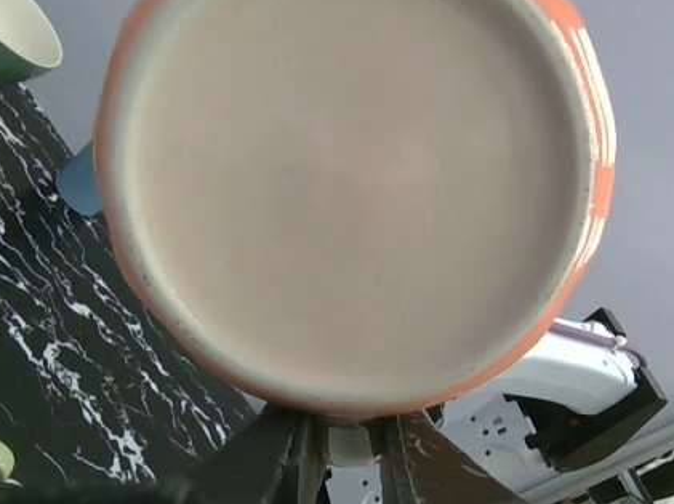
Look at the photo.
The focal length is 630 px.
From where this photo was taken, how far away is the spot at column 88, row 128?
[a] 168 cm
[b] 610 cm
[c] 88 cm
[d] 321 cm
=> [c] 88 cm
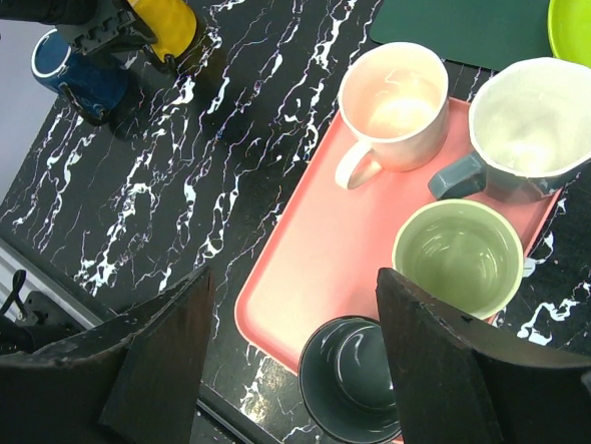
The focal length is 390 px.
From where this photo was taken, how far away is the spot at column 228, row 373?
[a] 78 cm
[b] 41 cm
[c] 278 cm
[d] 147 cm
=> [b] 41 cm
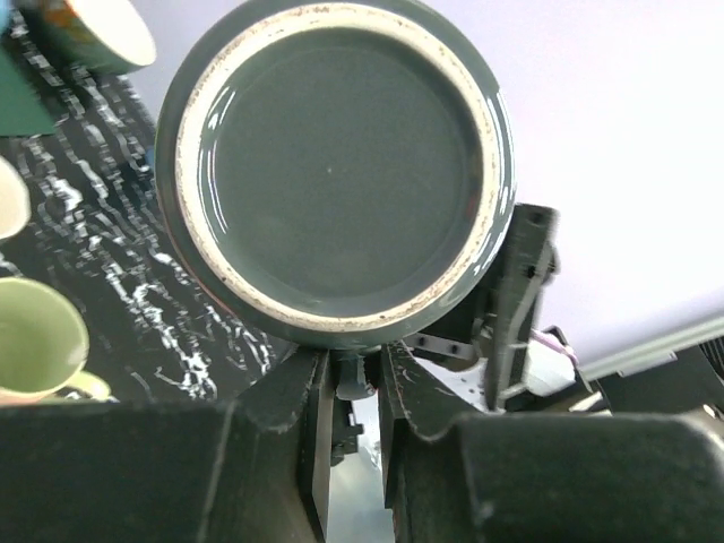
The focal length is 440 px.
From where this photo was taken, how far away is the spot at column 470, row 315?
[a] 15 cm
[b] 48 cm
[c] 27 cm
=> [c] 27 cm
